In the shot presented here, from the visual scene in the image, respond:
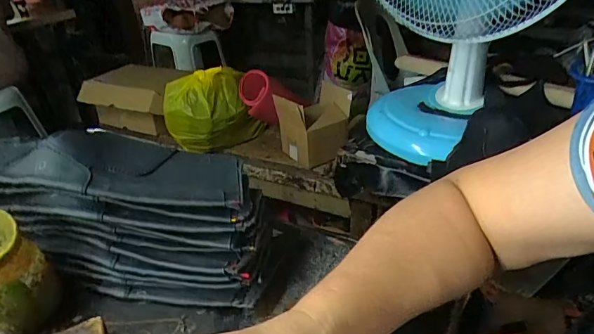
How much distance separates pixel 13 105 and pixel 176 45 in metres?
0.829

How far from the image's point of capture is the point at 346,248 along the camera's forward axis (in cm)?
39.3

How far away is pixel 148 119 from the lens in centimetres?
121.8

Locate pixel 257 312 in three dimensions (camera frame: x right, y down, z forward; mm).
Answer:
(-32, 119, 334)

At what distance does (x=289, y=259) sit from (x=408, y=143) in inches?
15.16

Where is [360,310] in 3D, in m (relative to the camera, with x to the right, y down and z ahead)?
(0.038, 0.086, 0.245)

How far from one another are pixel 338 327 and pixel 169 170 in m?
0.208

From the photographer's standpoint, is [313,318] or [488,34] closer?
[313,318]

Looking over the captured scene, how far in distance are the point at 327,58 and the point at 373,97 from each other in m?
0.276

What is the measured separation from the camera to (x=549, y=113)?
72.4cm

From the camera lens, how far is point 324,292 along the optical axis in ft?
0.815

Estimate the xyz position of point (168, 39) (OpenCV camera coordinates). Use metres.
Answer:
(-0.662, -0.659, 2.102)

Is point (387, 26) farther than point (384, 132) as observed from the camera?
Yes

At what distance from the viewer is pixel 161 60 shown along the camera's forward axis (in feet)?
7.754

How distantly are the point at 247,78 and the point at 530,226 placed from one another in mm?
919

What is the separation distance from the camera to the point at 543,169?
0.271 m

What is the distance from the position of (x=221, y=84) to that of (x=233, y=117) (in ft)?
0.309

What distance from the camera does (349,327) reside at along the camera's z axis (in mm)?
236

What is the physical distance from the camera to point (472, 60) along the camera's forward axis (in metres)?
0.709

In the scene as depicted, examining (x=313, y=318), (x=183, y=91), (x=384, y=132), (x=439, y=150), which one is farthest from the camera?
(x=183, y=91)

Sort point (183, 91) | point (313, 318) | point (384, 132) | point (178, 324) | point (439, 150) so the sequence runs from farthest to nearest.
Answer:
point (183, 91), point (384, 132), point (439, 150), point (178, 324), point (313, 318)

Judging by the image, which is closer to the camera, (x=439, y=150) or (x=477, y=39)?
(x=477, y=39)

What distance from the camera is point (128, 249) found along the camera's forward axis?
1.150ft
